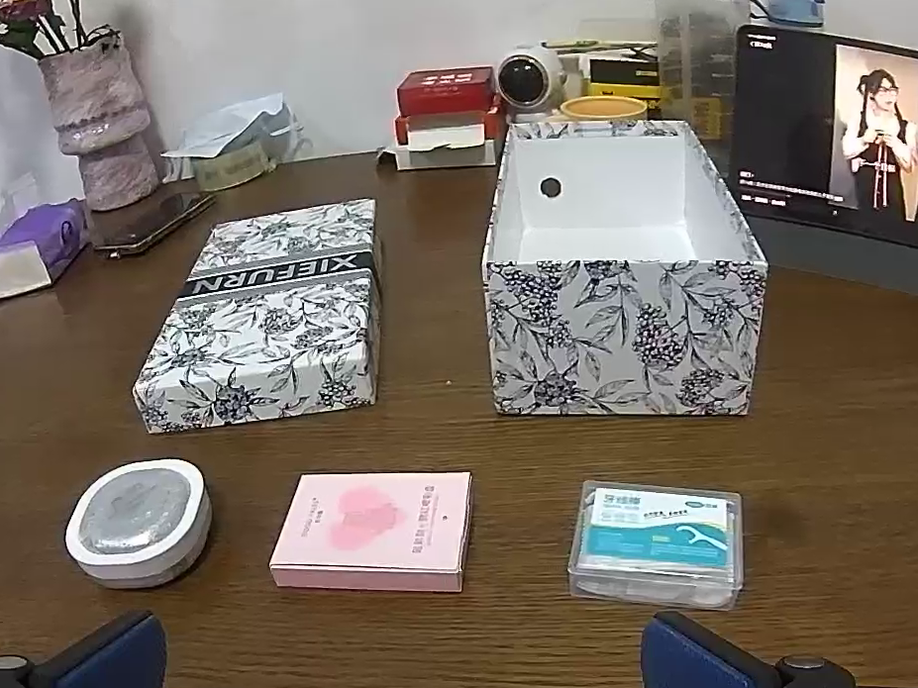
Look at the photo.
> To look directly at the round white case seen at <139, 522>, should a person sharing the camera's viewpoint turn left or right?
left
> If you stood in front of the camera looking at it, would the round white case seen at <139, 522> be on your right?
yes
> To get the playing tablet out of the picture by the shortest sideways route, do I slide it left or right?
right
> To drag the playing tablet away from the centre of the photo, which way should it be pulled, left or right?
right
